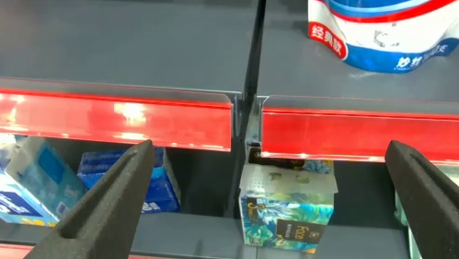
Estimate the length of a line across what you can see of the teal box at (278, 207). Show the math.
Physical size: about 13.0 cm
Edges: (240, 209), (333, 206)
Size in the image = sqrt((333 - 240)^2 + (209 - 206)^2) = 93 px
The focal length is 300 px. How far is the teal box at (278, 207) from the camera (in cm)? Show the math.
Distance = focal length * physical size / size in the image = 300 * 13.0 / 93 = 41.9 cm
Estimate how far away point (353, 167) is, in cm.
64.4
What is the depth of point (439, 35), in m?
0.219
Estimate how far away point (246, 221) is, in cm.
47.4
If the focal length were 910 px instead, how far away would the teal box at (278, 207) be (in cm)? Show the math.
Distance = focal length * physical size / size in the image = 910 * 13.0 / 93 = 127.2 cm
